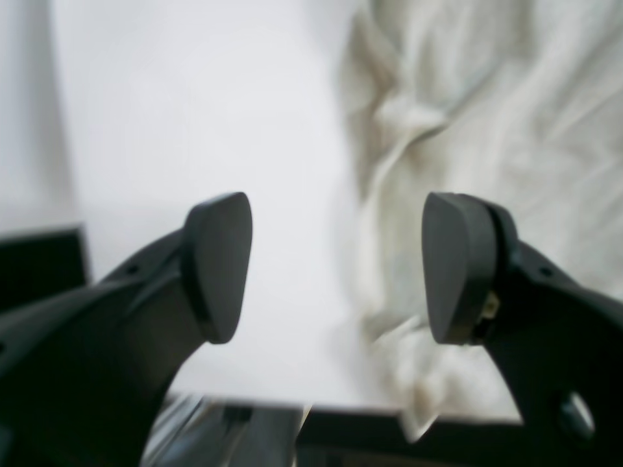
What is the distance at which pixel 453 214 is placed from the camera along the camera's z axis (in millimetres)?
85

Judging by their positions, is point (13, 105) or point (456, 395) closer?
point (456, 395)

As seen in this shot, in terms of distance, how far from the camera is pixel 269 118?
25.9cm

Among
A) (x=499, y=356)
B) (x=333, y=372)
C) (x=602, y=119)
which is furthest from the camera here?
(x=333, y=372)

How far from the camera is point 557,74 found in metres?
0.186

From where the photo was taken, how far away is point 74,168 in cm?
33.7

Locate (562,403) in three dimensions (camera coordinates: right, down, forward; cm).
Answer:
(4.9, 3.3, 6.4)

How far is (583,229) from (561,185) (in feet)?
0.096

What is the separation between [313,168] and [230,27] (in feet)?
0.390

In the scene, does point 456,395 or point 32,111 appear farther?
point 32,111

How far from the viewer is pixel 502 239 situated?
7.6 centimetres

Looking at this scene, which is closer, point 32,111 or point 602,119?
point 602,119

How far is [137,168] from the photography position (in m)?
0.310

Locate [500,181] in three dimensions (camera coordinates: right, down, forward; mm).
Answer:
(116, -32, 206)

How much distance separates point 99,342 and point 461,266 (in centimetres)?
7.4

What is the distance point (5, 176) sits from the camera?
1.225 ft

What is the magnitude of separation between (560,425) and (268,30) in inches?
10.63

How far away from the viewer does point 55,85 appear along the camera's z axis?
0.333m

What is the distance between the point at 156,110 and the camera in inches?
11.61

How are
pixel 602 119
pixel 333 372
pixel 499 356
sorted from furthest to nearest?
pixel 333 372, pixel 602 119, pixel 499 356

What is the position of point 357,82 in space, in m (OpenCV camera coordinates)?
(0.031, -0.099, 0.231)

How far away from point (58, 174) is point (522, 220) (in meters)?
0.388

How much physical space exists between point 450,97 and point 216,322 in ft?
0.634
